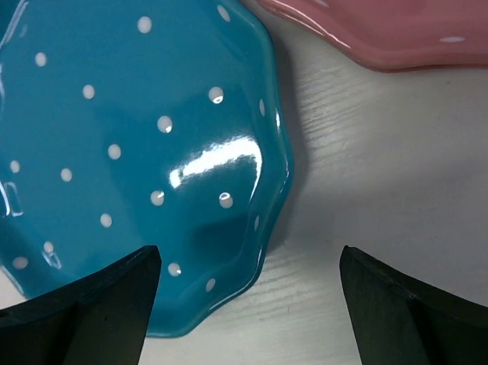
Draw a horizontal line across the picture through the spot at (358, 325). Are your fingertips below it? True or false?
false
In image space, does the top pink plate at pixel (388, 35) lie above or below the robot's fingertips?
above
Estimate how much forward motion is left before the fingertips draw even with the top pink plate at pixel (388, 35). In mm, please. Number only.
25
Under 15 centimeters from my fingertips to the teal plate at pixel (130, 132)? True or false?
true
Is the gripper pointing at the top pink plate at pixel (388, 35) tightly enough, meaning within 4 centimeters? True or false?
false
